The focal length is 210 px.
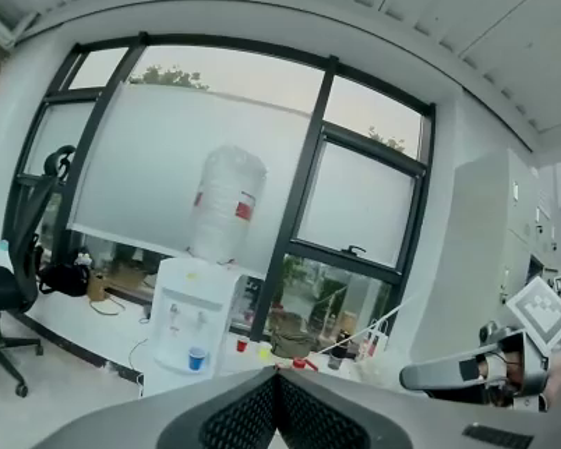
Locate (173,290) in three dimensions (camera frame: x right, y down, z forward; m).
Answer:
(-0.404, 0.237, 0.709)

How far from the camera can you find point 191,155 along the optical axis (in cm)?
144.1

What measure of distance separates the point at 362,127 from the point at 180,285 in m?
1.68

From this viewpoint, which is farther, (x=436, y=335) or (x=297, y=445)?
(x=436, y=335)

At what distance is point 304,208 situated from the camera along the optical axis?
142.7 cm

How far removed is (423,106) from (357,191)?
1.18 meters

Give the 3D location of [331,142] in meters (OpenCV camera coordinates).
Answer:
(0.363, -0.596, 1.514)

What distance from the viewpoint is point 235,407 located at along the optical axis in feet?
0.19

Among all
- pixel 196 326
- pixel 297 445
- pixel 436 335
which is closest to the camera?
pixel 297 445

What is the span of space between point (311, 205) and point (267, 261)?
48.6 centimetres

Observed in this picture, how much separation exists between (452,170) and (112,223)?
2472 mm

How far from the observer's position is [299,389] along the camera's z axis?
7.4 cm

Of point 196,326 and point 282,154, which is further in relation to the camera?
point 282,154

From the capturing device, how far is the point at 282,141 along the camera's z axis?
1502 millimetres

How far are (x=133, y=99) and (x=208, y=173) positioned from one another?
4.723 ft

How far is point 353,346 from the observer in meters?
1.25

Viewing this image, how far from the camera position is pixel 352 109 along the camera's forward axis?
162.4 centimetres

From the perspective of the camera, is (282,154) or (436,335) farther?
(282,154)

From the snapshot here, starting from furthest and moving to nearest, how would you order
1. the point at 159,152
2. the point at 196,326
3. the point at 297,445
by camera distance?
the point at 159,152 > the point at 196,326 > the point at 297,445

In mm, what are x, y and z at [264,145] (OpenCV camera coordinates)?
(-109, -557, 1487)

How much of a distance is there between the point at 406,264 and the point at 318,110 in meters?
1.28

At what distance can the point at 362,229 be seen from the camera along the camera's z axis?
4.827 ft

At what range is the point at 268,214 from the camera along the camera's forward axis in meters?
1.42
